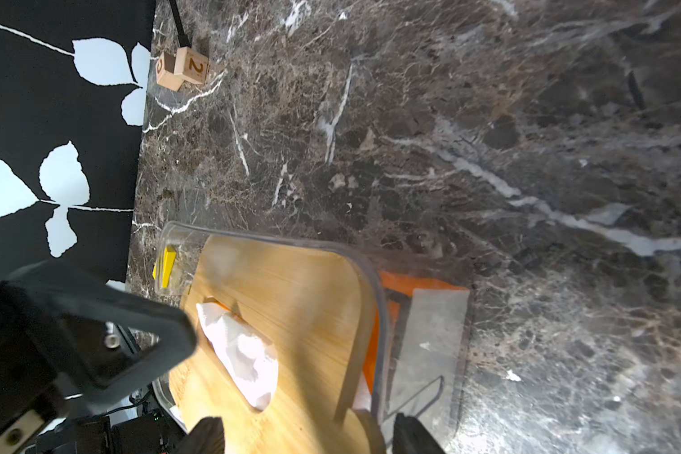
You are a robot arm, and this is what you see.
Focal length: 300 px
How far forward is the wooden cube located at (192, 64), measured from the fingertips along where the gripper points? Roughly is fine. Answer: about 38 cm
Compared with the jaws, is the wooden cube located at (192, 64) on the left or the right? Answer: left
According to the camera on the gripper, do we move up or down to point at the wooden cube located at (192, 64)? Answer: up
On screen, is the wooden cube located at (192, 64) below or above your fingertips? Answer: above
